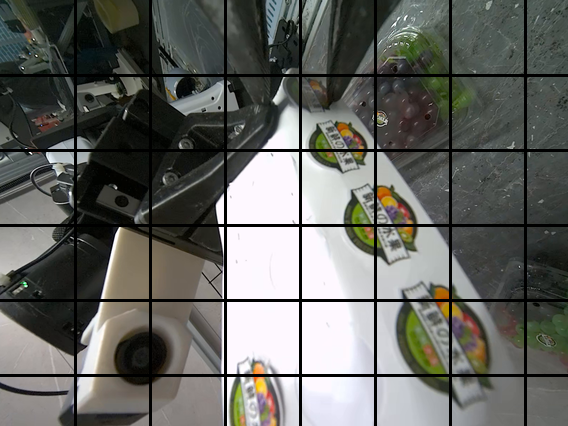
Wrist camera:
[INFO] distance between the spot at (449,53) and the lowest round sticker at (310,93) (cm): 35
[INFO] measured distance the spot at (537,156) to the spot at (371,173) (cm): 40
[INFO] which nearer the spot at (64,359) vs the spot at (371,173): spot at (371,173)
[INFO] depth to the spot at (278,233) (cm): 7
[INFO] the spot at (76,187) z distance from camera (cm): 12
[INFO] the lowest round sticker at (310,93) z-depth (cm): 9
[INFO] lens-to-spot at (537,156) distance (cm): 30
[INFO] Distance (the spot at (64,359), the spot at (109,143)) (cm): 66
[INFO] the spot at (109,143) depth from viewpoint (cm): 13
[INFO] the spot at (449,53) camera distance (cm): 32
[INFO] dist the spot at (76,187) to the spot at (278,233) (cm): 11
